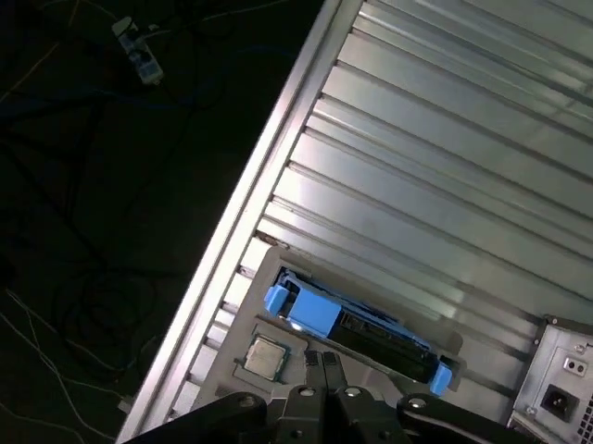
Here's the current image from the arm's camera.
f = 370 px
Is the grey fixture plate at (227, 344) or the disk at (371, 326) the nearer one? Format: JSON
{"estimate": "disk"}

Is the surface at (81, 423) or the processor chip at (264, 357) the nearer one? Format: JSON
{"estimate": "processor chip at (264, 357)"}

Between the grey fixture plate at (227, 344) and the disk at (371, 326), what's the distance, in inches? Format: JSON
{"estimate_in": 7.4}

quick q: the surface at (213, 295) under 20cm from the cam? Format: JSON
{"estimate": false}

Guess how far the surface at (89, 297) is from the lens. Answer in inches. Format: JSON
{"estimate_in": 46.5}

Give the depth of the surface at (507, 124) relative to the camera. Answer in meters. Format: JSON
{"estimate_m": 0.386}

